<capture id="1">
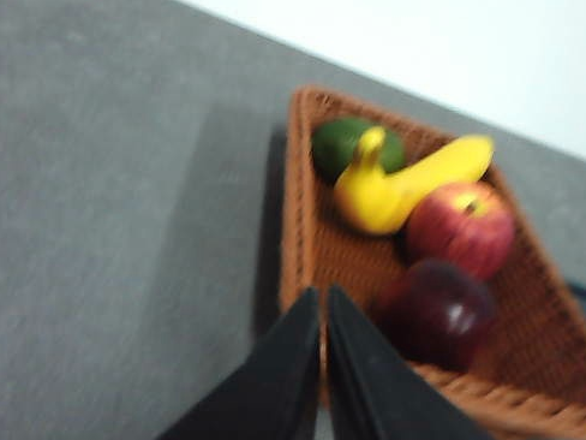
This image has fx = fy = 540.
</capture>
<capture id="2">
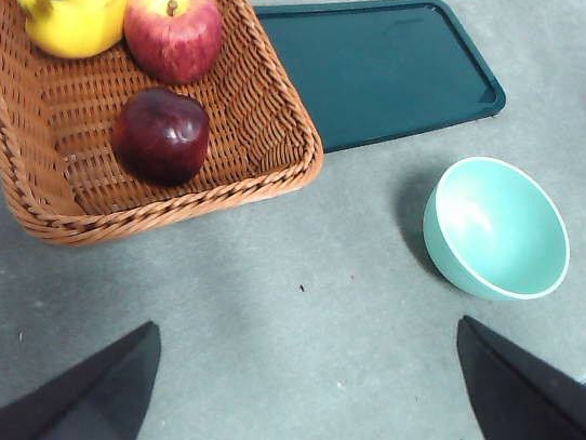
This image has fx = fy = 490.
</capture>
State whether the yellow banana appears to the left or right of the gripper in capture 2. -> left
